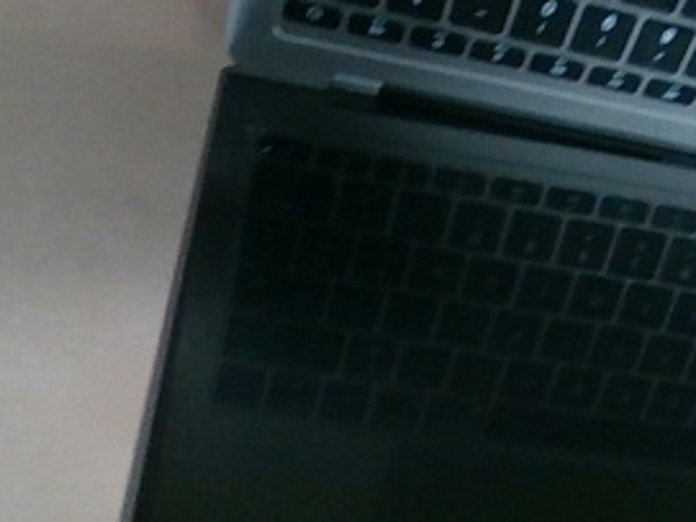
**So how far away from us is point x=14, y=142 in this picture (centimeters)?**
32.3

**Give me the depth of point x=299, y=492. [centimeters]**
15.9

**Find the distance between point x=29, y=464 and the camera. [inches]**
16.5

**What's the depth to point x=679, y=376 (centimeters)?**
21.4

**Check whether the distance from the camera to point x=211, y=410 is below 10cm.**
No.

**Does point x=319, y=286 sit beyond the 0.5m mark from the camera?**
No.

